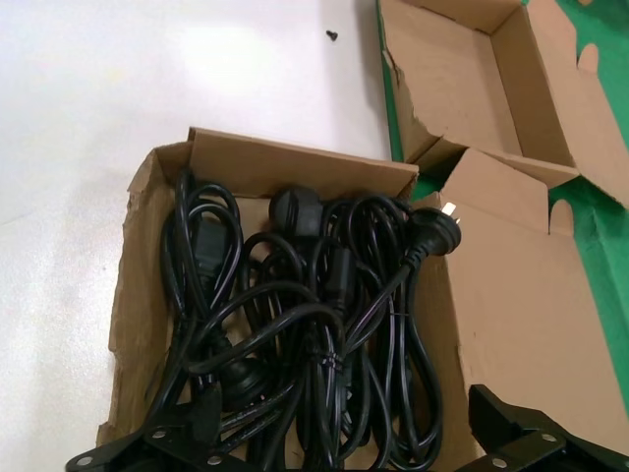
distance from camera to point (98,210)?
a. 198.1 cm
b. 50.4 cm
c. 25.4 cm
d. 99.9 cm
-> c
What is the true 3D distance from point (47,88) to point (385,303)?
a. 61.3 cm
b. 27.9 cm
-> b
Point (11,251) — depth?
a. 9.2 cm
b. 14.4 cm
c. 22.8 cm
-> c
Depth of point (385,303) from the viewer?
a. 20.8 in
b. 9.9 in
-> b
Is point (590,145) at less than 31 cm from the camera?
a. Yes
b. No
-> b
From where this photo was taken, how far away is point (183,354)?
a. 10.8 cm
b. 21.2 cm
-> b
